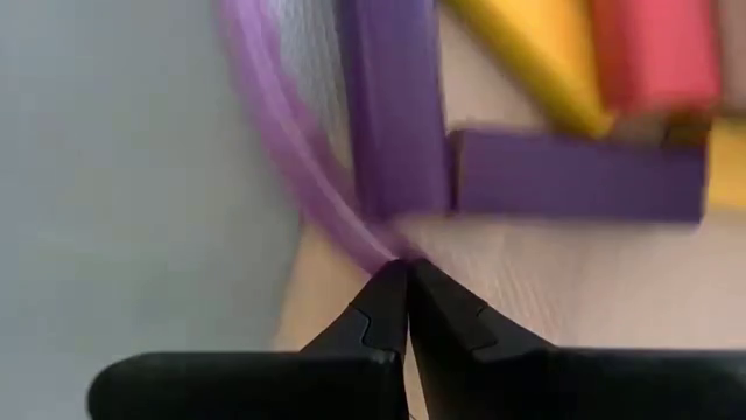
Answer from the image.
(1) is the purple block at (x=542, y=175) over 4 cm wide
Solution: no
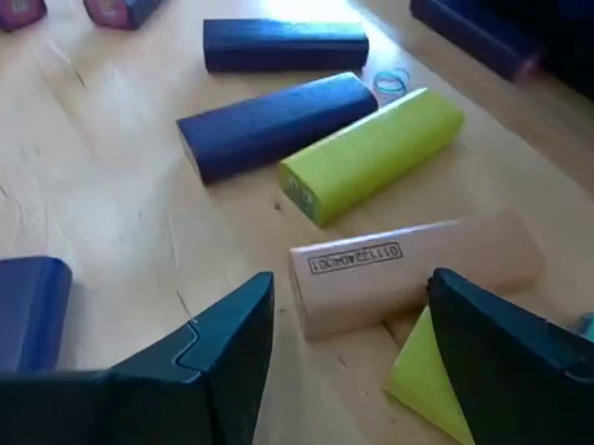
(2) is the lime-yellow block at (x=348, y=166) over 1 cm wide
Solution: yes
